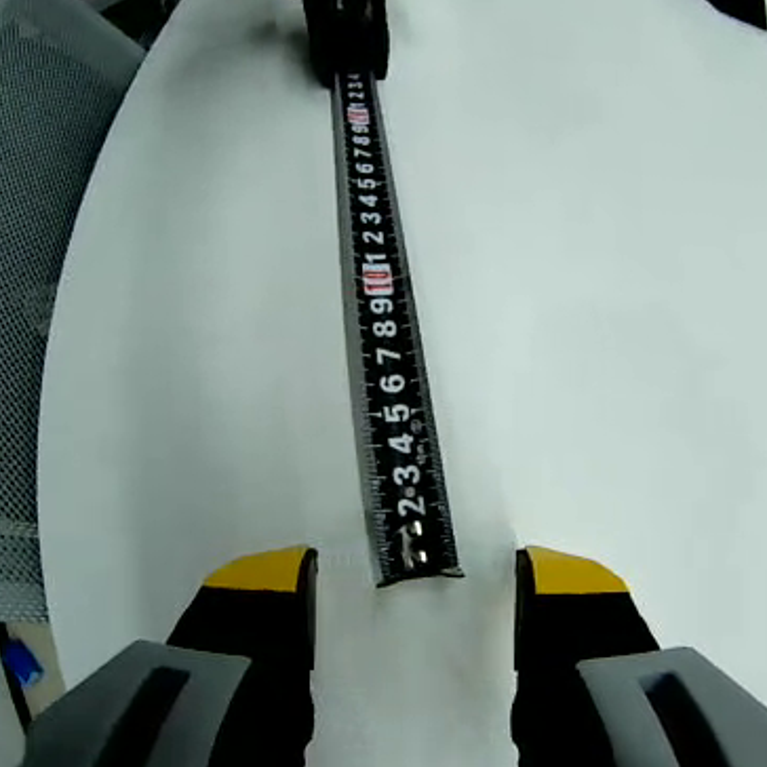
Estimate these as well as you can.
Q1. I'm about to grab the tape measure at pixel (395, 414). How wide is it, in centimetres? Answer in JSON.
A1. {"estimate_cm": 2.3}

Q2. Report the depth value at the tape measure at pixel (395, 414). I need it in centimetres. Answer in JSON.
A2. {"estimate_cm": 13.9}

